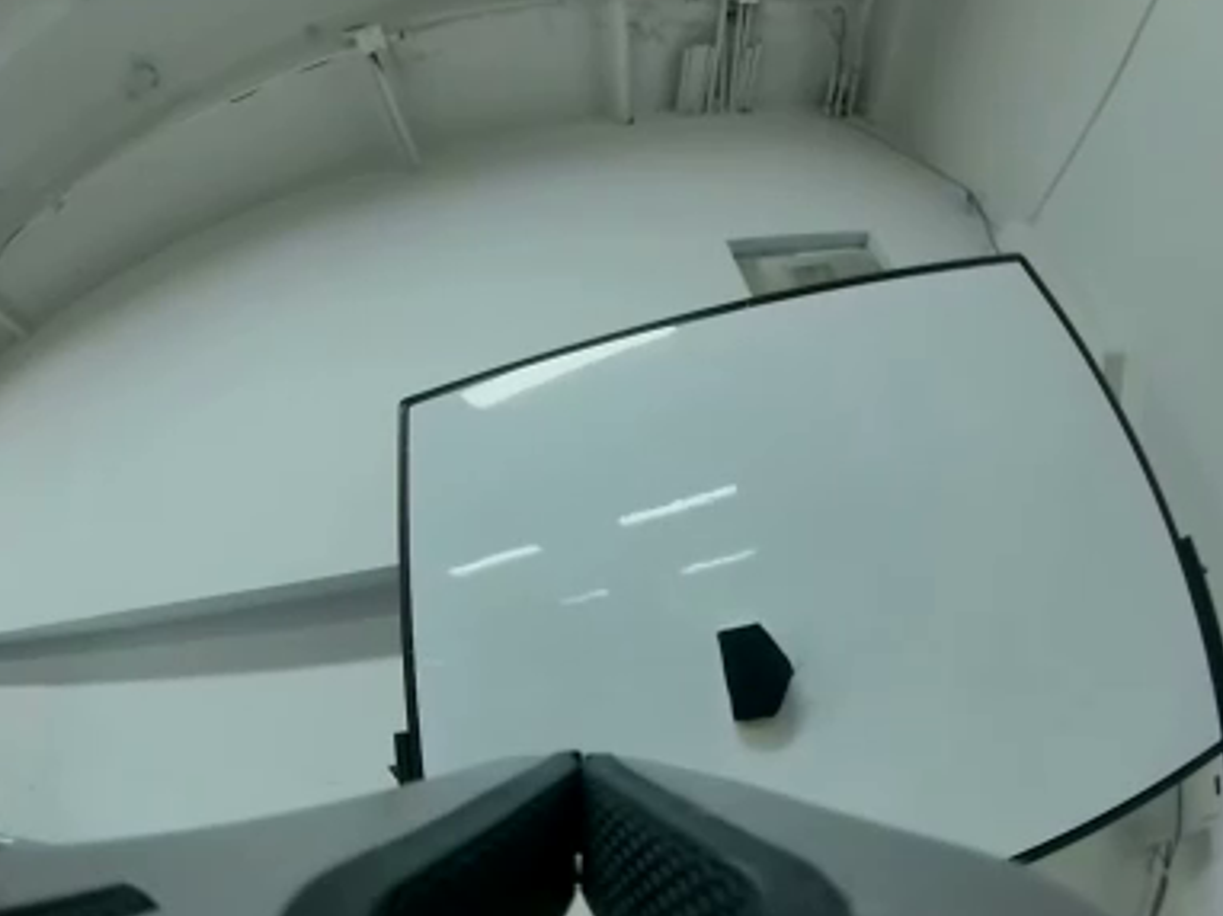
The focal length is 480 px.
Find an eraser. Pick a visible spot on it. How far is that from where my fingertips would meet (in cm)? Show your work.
Where the fingertips would meet: pixel (557, 736), depth ≈ 10.7 cm
Eraser: pixel (750, 670), depth ≈ 53.0 cm
Ahead = object depth - fingertip depth = 53.0 - 10.7 = 42.3 cm
Right of the fingertips ≈ 19.6 cm
Down from the fingertips ≈ 13.5 cm
Straight-line distance = √(ahead² + right² + down²) = √(42.3² + 19.6² + 13.5²) = 48.5 cm
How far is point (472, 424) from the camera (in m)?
0.779
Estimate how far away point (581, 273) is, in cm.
120.0
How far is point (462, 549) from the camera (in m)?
0.704
